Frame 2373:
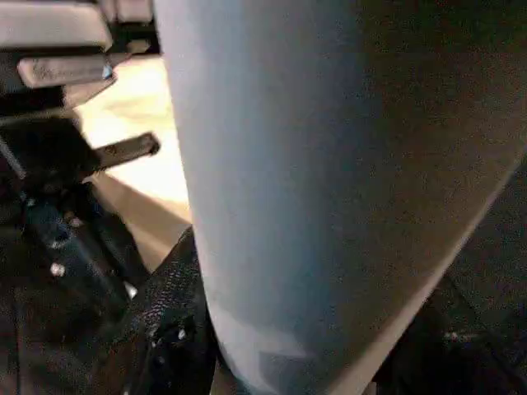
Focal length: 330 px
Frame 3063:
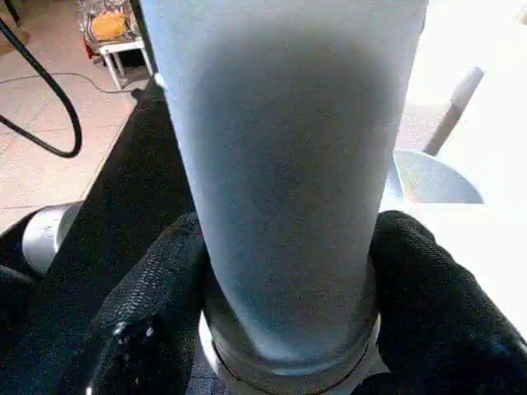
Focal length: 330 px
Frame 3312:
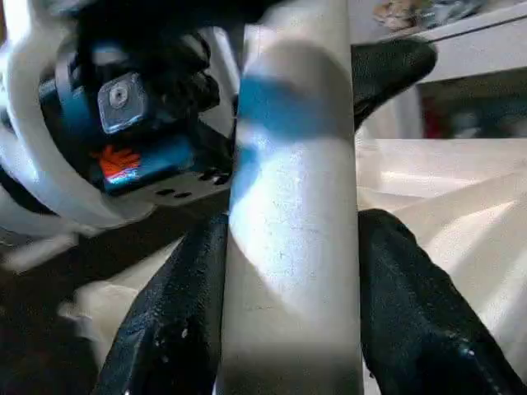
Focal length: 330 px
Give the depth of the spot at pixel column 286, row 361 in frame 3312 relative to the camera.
8.2 centimetres
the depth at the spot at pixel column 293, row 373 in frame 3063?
9.2 centimetres
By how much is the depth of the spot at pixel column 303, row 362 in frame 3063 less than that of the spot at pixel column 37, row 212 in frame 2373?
9.7 centimetres
